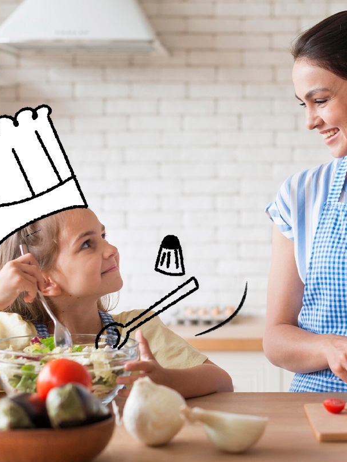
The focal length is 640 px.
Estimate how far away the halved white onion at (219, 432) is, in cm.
86.2
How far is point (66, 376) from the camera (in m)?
0.865
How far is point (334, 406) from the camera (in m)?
1.058
